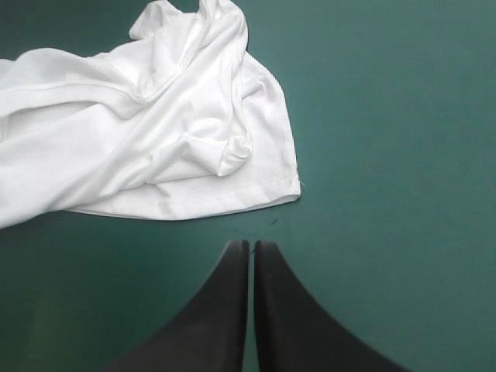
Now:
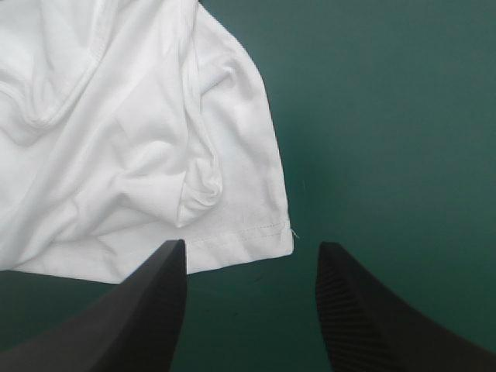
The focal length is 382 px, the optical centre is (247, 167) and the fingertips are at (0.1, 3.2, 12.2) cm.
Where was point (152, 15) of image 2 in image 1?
[217, 52]
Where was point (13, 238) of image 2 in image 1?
[100, 175]
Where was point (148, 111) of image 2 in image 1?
[209, 97]
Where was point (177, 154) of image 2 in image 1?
[224, 127]
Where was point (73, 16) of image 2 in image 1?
[172, 49]
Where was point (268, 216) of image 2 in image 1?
[282, 172]
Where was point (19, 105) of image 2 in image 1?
[128, 93]
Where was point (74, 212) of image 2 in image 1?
[146, 163]
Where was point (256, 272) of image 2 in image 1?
[274, 216]
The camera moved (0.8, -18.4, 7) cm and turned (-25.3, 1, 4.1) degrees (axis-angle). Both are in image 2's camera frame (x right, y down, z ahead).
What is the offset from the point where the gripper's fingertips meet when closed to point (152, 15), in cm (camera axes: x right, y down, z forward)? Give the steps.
Match in image 1: (217, 52)
Lens distortion: small
Corrected for the turn = (217, 52) rotated by (25.3, -1, -4.1) degrees = (183, -174)
Disparity in y = -174 − 15 = -189 px
Pixels from centre = -174 − 167 = -341 px
Depth = (focal length × move down − pixels from centre × move ahead) ÷ disparity = (382 × (-18.4) − (-341) × 7) ÷ (-189) = (-7028.8 − (-2387)) ÷ (-189) = -4641.8 ÷ (-189) = 24.6 cm
Right of the camera = (x − centre x) × depth ÷ focal length = (152 − 247) × 24.6 ÷ 382 = -6.1 cm
Down from the camera = (y − centre y) × depth ÷ focal length = (15 − 167) × 24.6 ÷ 382 = -9.8 cm
Offset = (right, down, depth) − fingertips = (-6.1, -9.8, 24.6) − (0.1, 3.2, 12.2) = (-6.2, -13.0, 12.4) cm
If I closed now, would that point be between the fingertips? no
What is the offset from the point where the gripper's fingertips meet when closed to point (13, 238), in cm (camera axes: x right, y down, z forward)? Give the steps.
Match in image 1: (100, 175)
Lens distortion: small
Corrected for the turn = (100, 175) rotated by (25.3, -1, -4.1) degrees = (73, 8)
Disparity in y = 8 − 238 = -230 px
Pixels from centre = 8 − 167 = -159 px
Depth = (focal length × move down − pixels from centre × move ahead) ÷ disparity = (382 × (-18.4) − (-159) × 7) ÷ (-230) = (-7028.8 − (-1113)) ÷ (-230) = -5915.8 ÷ (-230) = 25.7 cm
Right of the camera ≈ -15.6 cm
Down from the camera ≈ 4.7 cm
Offset = (right, down, depth) − fingertips = (-15.6, 4.7, 25.7) − (0.1, 3.2, 12.2) = (-15.7, 1.5, 13.5) cm
If I closed now, would that point be between the fingertips? no
